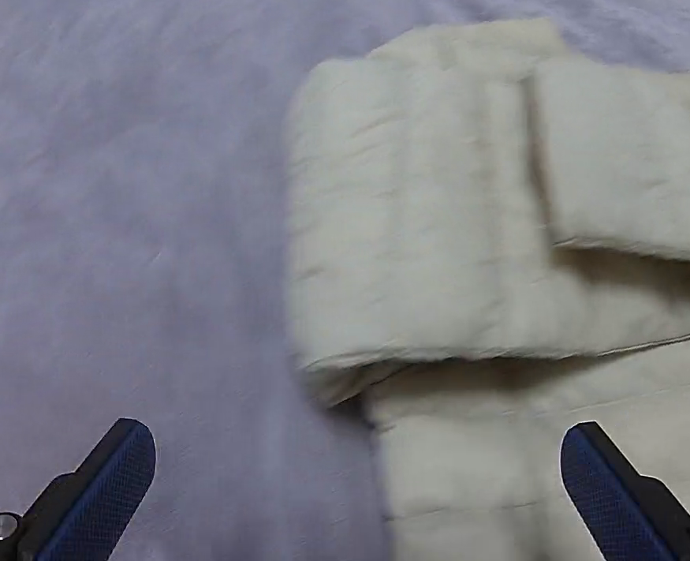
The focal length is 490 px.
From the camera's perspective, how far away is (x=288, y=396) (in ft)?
0.63

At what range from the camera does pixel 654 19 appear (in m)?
0.34

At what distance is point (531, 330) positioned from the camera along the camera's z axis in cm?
16.1

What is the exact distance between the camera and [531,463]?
0.15 meters

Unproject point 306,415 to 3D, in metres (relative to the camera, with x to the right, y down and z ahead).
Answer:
(-0.015, 0.053, 0.184)

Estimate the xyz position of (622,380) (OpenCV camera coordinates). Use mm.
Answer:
(106, 38, 161)

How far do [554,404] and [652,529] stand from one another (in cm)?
9.9

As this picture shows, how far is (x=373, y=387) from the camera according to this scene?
17.0 centimetres

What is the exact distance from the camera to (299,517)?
16.3cm

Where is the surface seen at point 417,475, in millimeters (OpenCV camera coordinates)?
(24, 65, 151)

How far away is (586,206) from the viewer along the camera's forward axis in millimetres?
162

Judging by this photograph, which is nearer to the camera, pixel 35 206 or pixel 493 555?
pixel 493 555

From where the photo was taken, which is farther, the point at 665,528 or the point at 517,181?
the point at 517,181

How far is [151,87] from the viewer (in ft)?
0.97

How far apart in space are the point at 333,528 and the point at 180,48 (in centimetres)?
32.6

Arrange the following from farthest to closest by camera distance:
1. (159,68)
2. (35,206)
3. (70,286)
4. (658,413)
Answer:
(159,68), (35,206), (70,286), (658,413)

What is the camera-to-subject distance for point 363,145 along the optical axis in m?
0.20

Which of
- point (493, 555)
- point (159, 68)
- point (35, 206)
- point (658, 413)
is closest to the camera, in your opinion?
point (493, 555)

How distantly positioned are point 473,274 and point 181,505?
145 millimetres

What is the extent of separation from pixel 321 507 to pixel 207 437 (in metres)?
0.06

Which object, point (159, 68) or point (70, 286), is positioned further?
point (159, 68)

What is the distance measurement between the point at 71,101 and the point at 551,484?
14.84 inches

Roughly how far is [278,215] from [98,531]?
182mm
